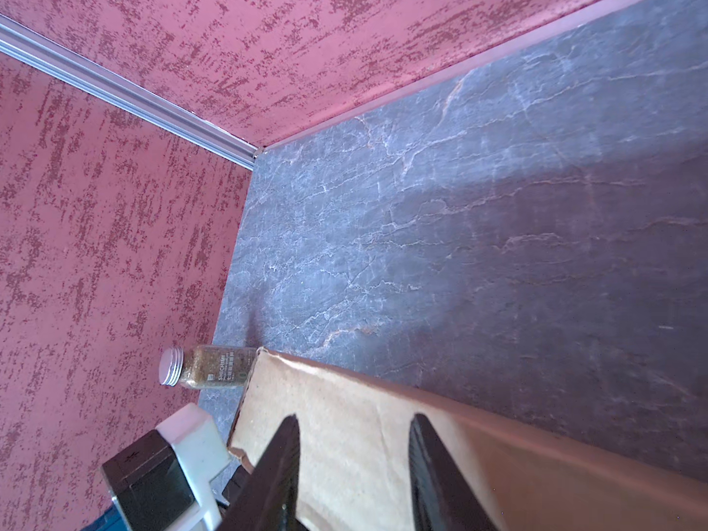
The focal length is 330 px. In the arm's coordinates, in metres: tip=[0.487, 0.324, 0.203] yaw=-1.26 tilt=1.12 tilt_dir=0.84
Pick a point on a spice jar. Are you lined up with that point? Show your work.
Spice jar: at (206, 366)
Where the gripper would land if lowered straight down: (552, 417)
Offset right in the picture ≈ -0.358 m
Offset up in the picture ≈ 0.052 m
Picture right, in the arm's axes = (cos(yaw), sin(yaw)) = (cos(-1.26), sin(-1.26)) = (0.306, -0.952)
Picture up, in the arm's axes = (-sin(yaw), cos(yaw)) = (0.952, 0.306)
Move = offset right * picture right + offset up * picture up = -0.358 * (0.306, -0.952) + 0.052 * (0.952, 0.306) = (-0.060, 0.357) m
New position = tip + move = (0.487, 0.324) + (-0.060, 0.357) = (0.427, 0.681) m
Distance to move = sqrt((-0.060)^2 + 0.357^2) = 0.362 m
Lined up (within 0.02 m)? 0.362 >= 0.02, so no
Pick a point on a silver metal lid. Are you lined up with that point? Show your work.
Silver metal lid: at (171, 361)
Where the gripper would land if lowered straight down: (552, 417)
Offset right in the picture ≈ -0.362 m
Offset up in the picture ≈ 0.053 m
Picture right, in the arm's axes = (cos(yaw), sin(yaw)) = (cos(-1.26), sin(-1.26)) = (0.306, -0.952)
Picture up, in the arm's axes = (-sin(yaw), cos(yaw)) = (0.952, 0.306)
Move = offset right * picture right + offset up * picture up = -0.362 * (0.306, -0.952) + 0.053 * (0.952, 0.306) = (-0.060, 0.361) m
New position = tip + move = (0.487, 0.324) + (-0.060, 0.361) = (0.427, 0.685) m
Distance to move = sqrt((-0.060)^2 + 0.361^2) = 0.366 m
Lined up (within 0.02 m)? 0.366 >= 0.02, so no
